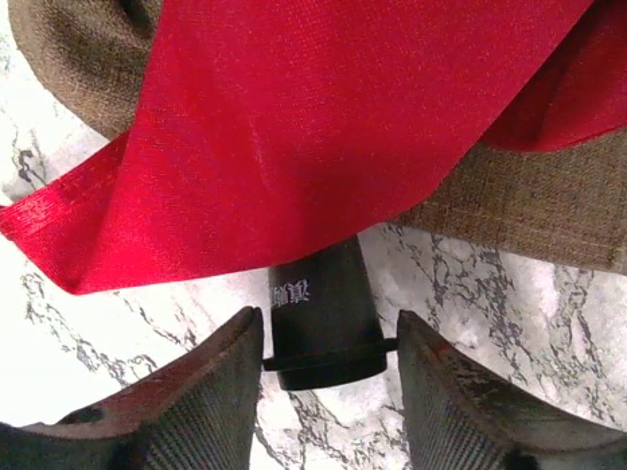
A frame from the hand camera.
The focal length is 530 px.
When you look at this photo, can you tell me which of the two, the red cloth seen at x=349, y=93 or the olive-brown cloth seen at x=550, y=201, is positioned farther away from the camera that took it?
The olive-brown cloth

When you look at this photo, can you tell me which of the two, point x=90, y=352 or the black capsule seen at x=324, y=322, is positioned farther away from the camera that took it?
Point x=90, y=352

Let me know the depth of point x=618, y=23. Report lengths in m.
0.103 m

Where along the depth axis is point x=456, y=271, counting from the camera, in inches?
6.4 in

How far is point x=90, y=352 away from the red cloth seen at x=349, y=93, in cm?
11.9 cm

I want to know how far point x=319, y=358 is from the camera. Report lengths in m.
0.128 m

